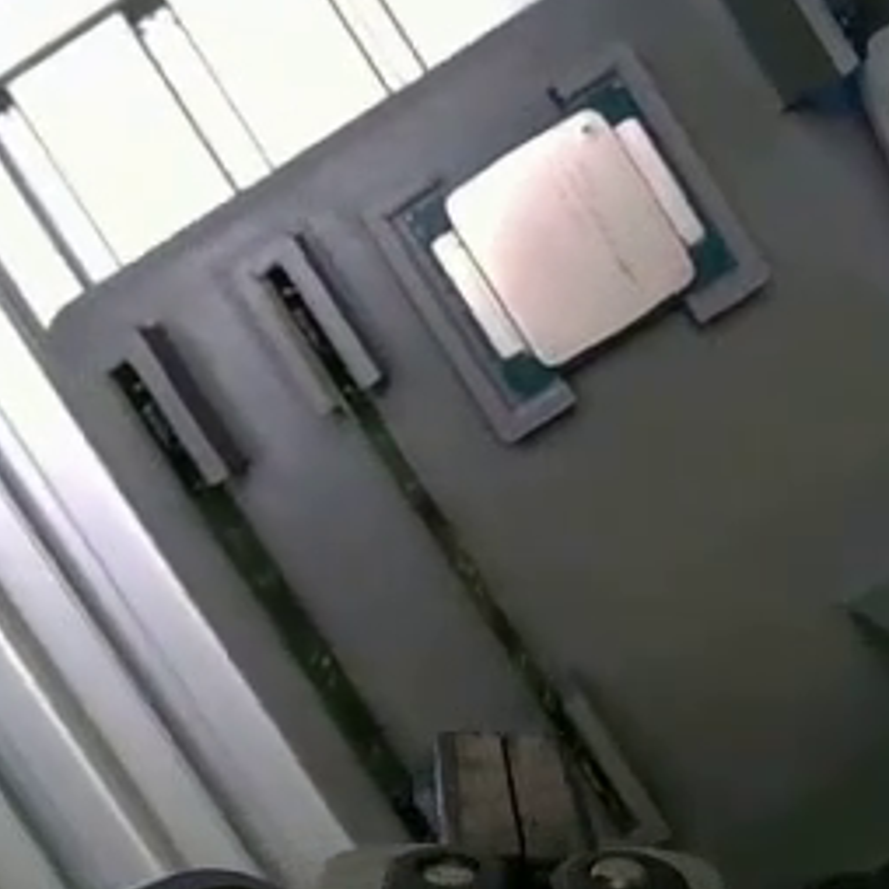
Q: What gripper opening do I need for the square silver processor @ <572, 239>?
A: About 4.9 centimeters.
